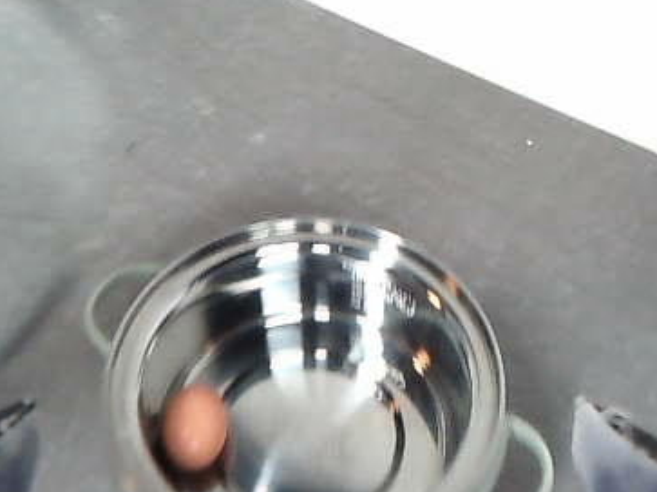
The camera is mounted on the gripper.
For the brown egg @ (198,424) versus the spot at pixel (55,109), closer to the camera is the brown egg @ (198,424).
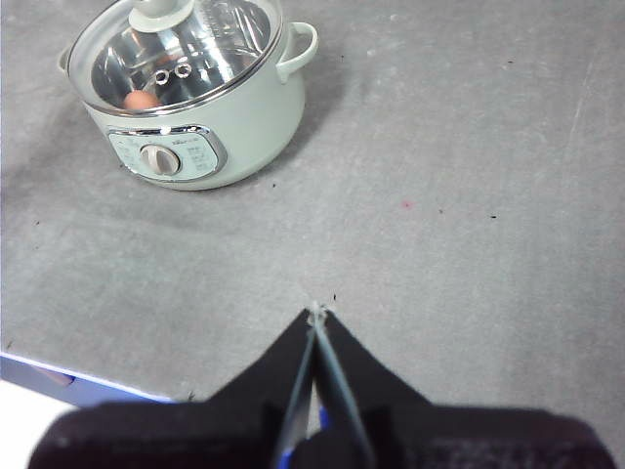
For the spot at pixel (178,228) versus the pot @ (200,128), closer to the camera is the pot @ (200,128).
